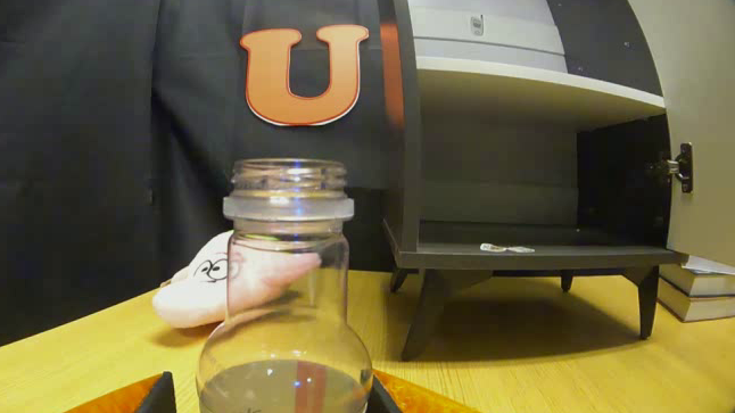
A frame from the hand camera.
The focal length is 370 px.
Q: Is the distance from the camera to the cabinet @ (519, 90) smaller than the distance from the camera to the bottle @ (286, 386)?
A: no
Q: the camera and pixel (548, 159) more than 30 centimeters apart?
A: yes
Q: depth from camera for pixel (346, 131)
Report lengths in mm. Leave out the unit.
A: 775
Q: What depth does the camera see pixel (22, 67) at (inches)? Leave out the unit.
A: 17.7
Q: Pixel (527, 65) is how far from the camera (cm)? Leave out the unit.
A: 59.8
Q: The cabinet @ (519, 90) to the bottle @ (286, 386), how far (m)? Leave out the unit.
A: 0.388
